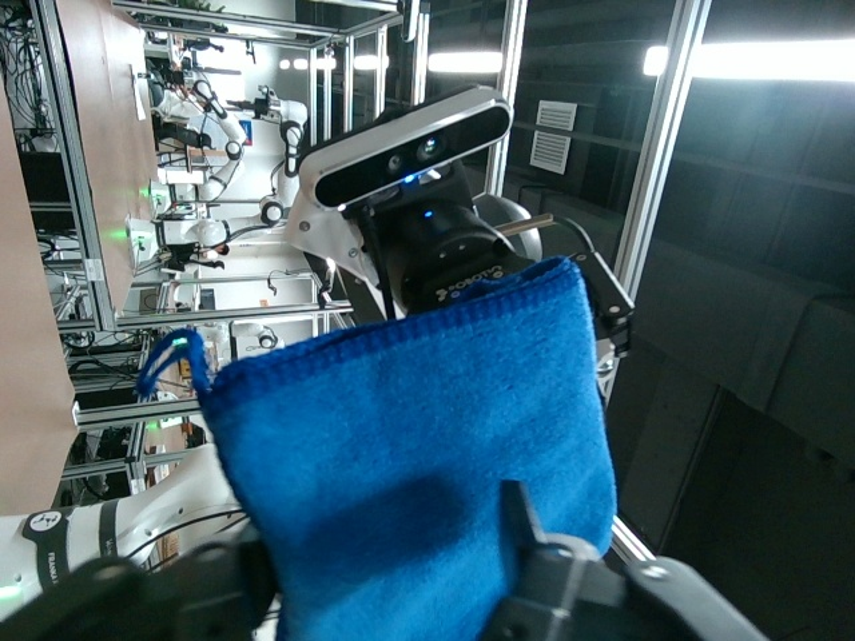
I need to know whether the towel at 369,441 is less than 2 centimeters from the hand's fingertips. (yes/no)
No.
